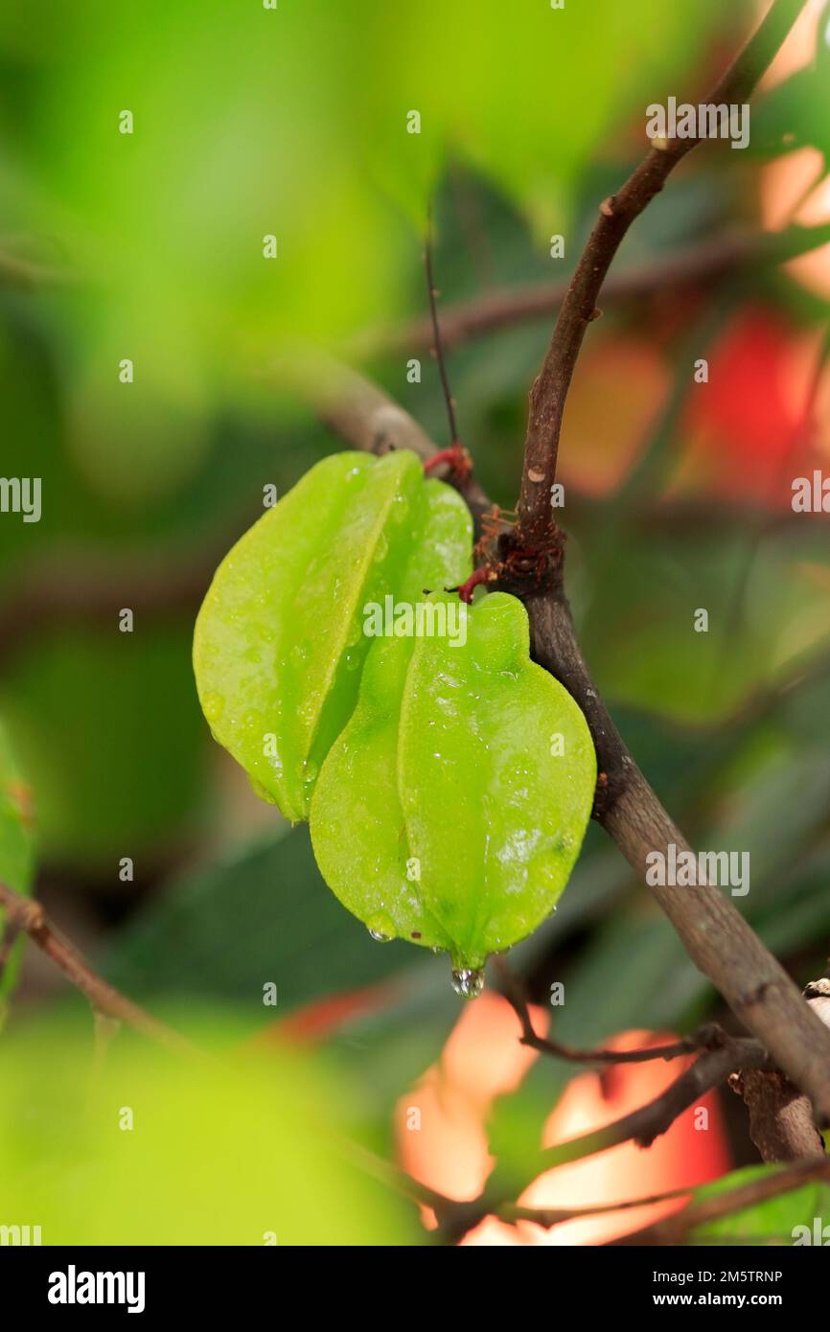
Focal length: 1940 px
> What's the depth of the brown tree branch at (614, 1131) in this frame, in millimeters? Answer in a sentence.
The brown tree branch at (614, 1131) lies at roughly 382 millimetres from the camera.
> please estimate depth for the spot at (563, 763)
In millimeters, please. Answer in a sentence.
From the lens, the spot at (563, 763) is about 361 millimetres away.
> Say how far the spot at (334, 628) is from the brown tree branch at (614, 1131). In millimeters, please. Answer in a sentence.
The spot at (334, 628) and the brown tree branch at (614, 1131) are 115 millimetres apart.
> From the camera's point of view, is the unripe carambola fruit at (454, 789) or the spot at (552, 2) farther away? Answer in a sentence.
From the camera's viewpoint, the farther of the spot at (552, 2) and the unripe carambola fruit at (454, 789) is the unripe carambola fruit at (454, 789).
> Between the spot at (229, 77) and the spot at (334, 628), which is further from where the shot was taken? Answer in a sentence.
Ranking the spot at (334, 628) and the spot at (229, 77) by depth, the farther comes out as the spot at (334, 628).
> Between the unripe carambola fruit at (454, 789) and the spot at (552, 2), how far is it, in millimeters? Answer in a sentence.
From the spot at (552, 2) to the unripe carambola fruit at (454, 789) it is 156 millimetres.
